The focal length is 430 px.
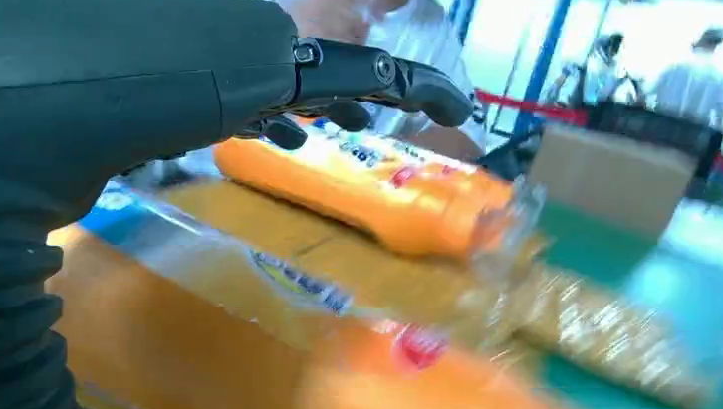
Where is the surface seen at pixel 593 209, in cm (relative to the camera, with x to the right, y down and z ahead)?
(35.6, 0.8, 67.5)

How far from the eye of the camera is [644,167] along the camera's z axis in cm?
64.1

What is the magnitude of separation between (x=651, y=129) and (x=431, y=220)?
1.80 meters

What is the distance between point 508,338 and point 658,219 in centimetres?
48.3

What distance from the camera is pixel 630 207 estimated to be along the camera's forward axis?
0.65 m

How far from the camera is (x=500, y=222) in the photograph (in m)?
0.32

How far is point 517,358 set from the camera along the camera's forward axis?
0.900 ft

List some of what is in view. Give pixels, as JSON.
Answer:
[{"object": "sheet", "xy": [322, 264]}]

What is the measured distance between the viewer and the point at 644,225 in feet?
2.13

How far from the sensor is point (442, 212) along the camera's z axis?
0.33 m

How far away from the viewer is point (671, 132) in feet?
5.57

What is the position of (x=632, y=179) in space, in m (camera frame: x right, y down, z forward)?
(0.400, -0.036, 0.649)

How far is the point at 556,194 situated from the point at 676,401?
18.23 inches

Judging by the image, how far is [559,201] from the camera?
698mm

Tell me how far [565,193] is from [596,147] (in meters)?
0.08
